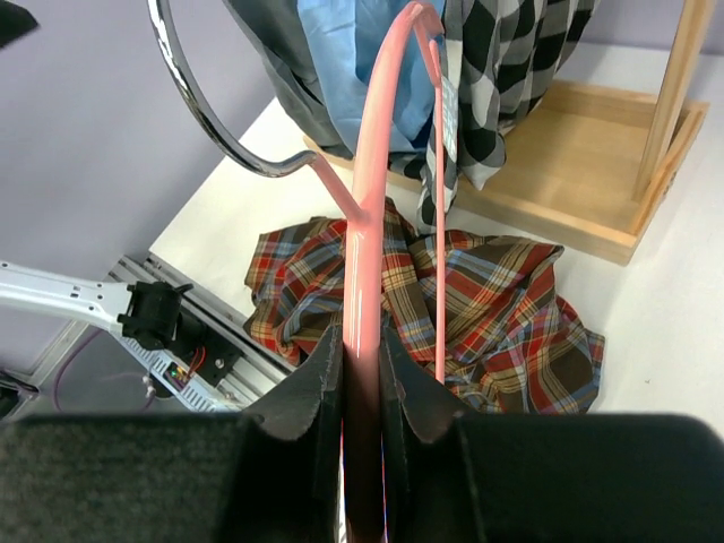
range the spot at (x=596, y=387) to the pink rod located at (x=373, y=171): 46.1 cm
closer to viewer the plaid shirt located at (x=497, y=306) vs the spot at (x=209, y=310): The plaid shirt located at (x=497, y=306)
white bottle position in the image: Not in this picture
